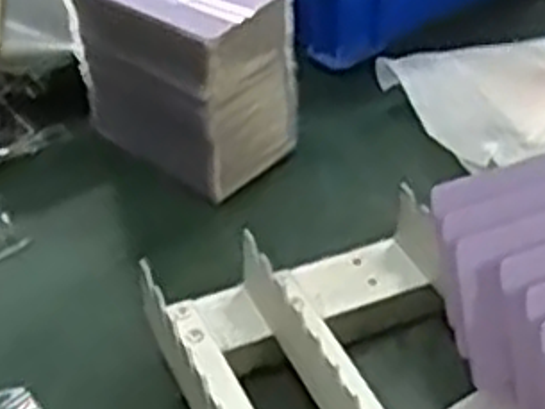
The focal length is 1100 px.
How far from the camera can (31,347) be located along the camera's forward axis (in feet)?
1.407

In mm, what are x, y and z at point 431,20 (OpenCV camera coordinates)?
(90, -104, 624)

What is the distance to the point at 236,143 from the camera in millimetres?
501

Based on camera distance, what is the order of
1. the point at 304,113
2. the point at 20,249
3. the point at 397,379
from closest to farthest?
1. the point at 397,379
2. the point at 20,249
3. the point at 304,113

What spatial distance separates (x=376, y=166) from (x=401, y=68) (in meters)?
0.049

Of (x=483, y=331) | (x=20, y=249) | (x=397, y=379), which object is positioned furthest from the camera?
(x=20, y=249)

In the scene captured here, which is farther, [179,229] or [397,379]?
[179,229]

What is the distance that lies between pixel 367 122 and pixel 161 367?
19.3 cm

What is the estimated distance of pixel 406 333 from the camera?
0.446 m

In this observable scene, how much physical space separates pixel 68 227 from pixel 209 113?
0.084m

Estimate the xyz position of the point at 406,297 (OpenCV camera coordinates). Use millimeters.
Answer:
(53, 37, 440)

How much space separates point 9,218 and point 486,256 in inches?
9.28

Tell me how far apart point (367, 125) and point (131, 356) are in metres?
0.194

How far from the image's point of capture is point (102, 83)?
519 mm

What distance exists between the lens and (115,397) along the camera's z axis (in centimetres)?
41.4

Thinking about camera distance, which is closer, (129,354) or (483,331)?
(483,331)

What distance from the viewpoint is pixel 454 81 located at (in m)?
0.527

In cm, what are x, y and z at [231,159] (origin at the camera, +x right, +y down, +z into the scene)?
(-1.9, -2.1, 50.4)

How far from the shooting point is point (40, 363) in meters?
0.422

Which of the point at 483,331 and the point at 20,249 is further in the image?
the point at 20,249

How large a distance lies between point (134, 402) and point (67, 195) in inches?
5.36

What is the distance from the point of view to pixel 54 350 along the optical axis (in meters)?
0.426

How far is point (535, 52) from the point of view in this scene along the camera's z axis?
1.832ft
